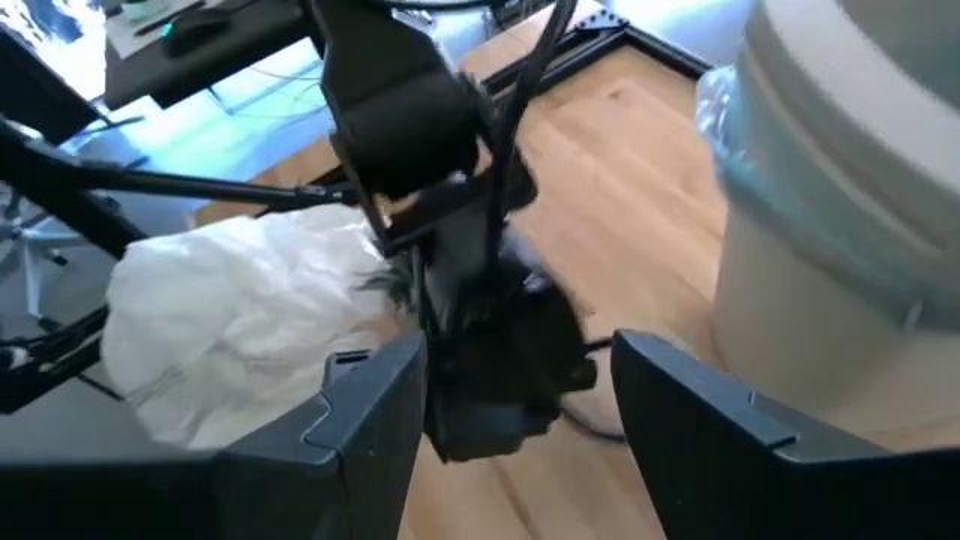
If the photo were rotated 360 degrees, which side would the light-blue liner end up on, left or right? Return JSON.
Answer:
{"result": "right"}
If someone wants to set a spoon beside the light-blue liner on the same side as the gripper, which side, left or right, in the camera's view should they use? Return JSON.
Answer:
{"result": "left"}
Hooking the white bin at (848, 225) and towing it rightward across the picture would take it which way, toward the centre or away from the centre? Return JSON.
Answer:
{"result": "away from the centre"}
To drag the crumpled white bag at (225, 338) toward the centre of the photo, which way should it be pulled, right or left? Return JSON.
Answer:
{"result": "right"}
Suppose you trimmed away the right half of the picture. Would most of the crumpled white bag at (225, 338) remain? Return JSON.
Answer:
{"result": "yes"}
